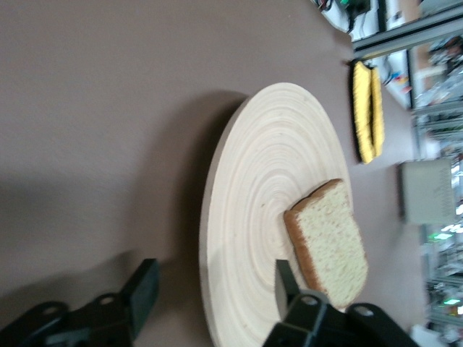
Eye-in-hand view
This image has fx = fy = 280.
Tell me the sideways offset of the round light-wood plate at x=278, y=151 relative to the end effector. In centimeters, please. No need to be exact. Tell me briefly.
I'd say 6 cm right.
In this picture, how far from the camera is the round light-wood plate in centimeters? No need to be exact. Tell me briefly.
Its depth is about 31 cm.
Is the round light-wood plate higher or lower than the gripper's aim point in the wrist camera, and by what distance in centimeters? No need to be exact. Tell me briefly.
It's 8 cm up.
